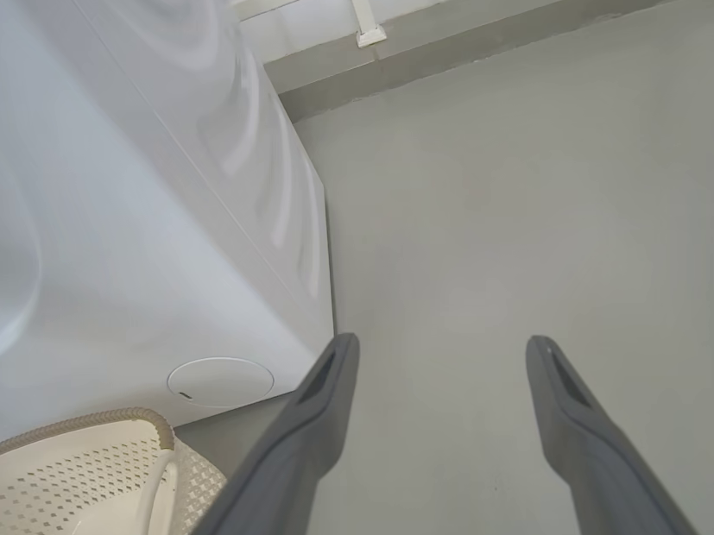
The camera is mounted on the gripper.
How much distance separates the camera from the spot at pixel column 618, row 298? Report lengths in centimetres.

43.3cm

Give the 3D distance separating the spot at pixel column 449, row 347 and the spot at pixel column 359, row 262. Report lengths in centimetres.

20.7cm

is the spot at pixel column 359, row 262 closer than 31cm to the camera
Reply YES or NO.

NO

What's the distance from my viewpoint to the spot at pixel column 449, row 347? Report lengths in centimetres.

48.2cm

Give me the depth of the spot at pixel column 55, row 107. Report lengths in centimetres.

26.7cm

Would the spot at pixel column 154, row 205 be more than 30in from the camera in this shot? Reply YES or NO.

NO

